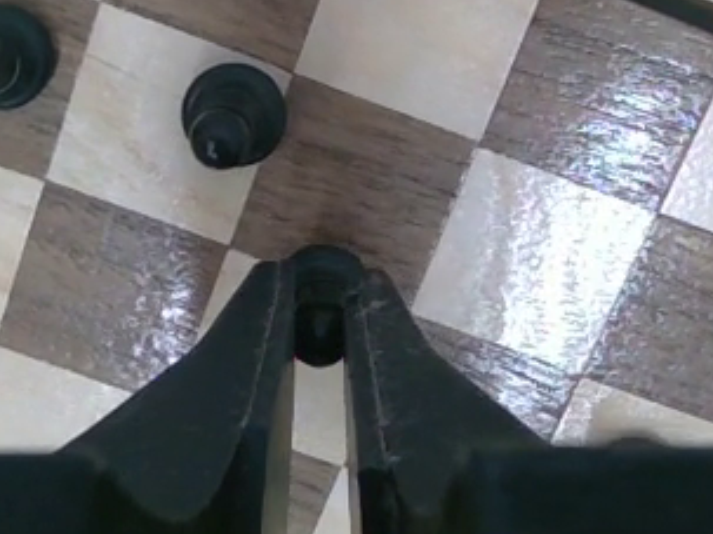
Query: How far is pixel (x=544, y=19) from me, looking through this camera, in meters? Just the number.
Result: 0.150
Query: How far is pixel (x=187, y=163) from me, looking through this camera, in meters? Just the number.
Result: 0.157
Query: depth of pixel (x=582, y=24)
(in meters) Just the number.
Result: 0.150
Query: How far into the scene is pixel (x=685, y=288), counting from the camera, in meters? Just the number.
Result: 0.165
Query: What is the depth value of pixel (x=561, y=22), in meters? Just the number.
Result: 0.150
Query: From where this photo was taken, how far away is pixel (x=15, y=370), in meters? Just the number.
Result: 0.168
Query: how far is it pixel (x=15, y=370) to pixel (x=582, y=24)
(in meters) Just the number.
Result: 0.106
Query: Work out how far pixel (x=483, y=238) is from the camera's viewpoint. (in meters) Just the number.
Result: 0.161
